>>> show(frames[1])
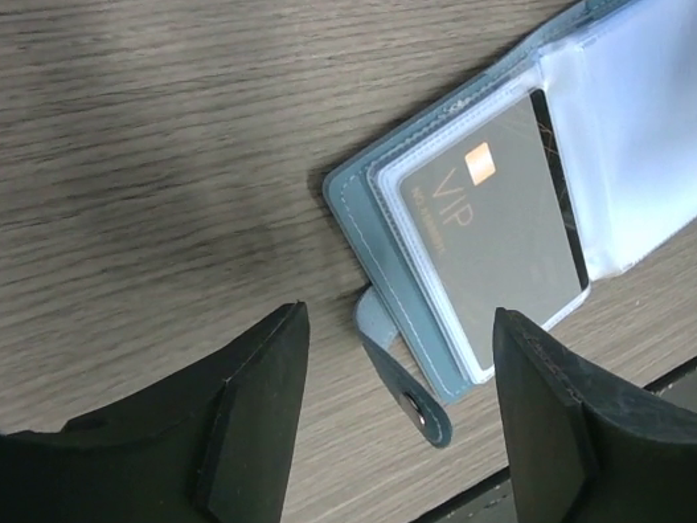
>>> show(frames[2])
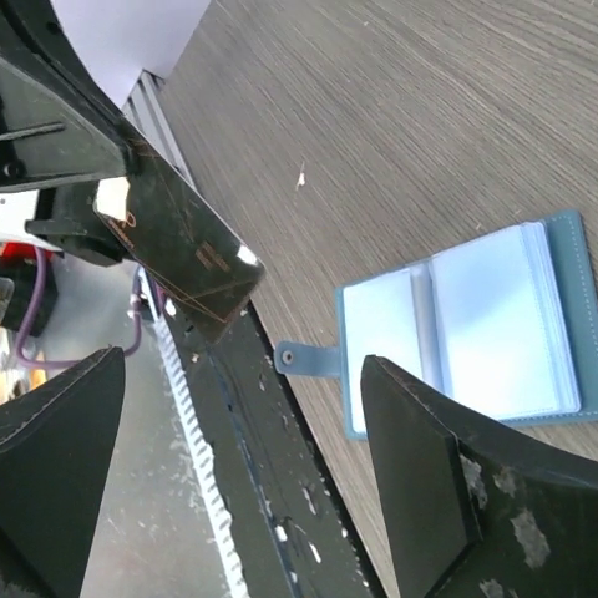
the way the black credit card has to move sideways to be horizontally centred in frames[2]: right.
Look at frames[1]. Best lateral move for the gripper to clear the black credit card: left.
